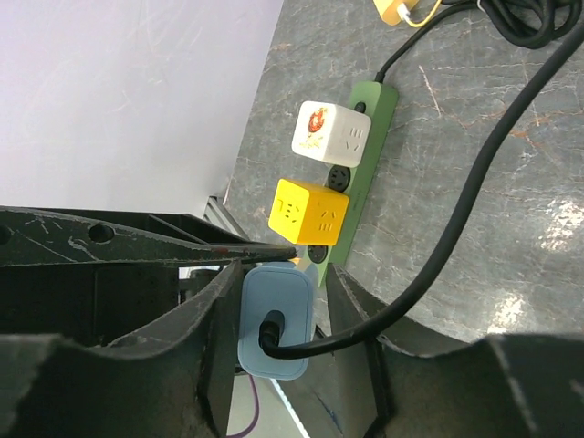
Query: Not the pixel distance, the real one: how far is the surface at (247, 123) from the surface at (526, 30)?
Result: approx. 484 mm
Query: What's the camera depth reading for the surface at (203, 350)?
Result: approx. 76 mm
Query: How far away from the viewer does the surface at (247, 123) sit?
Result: approx. 682 mm
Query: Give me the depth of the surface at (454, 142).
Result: approx. 333 mm
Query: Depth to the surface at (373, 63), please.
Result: approx. 426 mm
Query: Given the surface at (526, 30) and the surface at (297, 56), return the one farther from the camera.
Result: the surface at (297, 56)
